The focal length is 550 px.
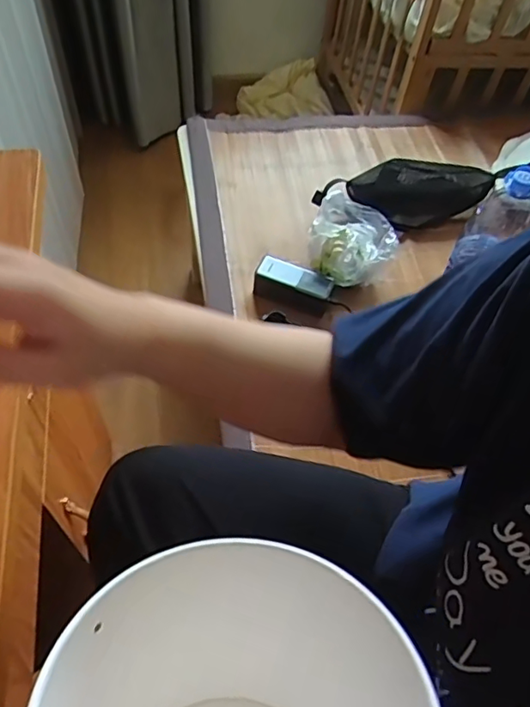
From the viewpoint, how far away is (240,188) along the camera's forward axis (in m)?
1.087

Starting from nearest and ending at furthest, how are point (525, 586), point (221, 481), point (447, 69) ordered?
point (525, 586), point (221, 481), point (447, 69)

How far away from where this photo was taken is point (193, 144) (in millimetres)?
1153

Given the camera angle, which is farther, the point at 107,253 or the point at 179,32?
the point at 179,32

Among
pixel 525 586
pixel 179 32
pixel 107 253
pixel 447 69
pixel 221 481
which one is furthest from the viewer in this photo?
pixel 179 32

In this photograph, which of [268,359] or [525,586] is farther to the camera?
[268,359]

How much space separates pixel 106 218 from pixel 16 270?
51.63 inches

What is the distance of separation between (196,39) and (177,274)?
2.833 feet

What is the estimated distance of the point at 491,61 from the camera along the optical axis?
1152 mm

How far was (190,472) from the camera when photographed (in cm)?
53.4

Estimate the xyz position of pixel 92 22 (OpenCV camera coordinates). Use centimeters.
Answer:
(-49.7, -95.0, 159.7)

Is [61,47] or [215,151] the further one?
[61,47]

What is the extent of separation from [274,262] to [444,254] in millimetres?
323

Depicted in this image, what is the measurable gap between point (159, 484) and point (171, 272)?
1077 millimetres

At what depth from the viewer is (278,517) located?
52.6 cm

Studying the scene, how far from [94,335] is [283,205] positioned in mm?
852

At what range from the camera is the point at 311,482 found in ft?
1.895

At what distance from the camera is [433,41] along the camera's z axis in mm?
1125

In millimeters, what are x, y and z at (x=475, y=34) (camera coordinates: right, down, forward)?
(412, -623, 1086)

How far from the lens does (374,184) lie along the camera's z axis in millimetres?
1006

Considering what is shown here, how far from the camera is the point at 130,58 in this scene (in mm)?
1701

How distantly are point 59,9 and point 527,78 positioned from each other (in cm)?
124.5

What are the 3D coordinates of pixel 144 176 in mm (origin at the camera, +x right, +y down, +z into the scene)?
(-352, -516, 1614)
